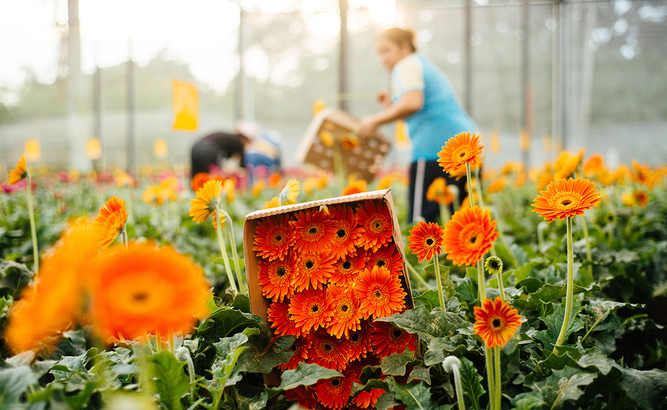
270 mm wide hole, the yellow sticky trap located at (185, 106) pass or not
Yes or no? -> yes
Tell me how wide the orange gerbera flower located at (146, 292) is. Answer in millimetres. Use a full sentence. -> The span of the orange gerbera flower located at (146, 292) from edge to edge is 94 mm.
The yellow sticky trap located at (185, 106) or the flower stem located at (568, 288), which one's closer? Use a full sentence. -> Of the two, the flower stem located at (568, 288) and the yellow sticky trap located at (185, 106), the one nearest the camera is the flower stem.
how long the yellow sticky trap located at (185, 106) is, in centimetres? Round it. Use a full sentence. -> Measured along its longest side, the yellow sticky trap located at (185, 106) is about 23 cm.
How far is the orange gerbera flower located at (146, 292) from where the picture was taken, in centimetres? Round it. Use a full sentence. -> The camera is separated from the orange gerbera flower located at (146, 292) by 59 cm.
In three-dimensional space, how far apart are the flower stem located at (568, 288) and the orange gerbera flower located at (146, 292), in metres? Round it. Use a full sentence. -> Measured point to point, the flower stem located at (568, 288) and the orange gerbera flower located at (146, 292) are 0.56 m apart.
